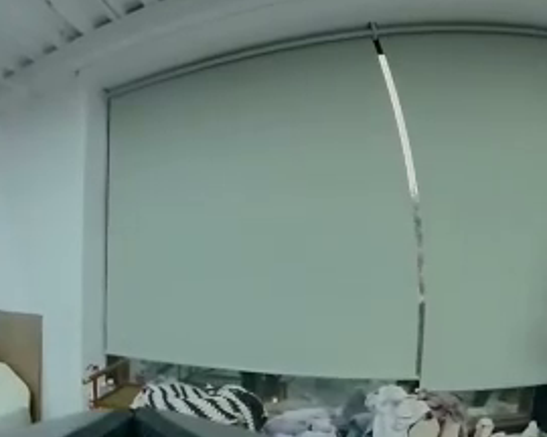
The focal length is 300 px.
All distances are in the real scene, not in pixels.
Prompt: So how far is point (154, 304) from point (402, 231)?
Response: 1.34 meters.

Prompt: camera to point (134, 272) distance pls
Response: 1.65 meters.

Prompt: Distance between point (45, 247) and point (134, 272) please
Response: 0.62 meters.

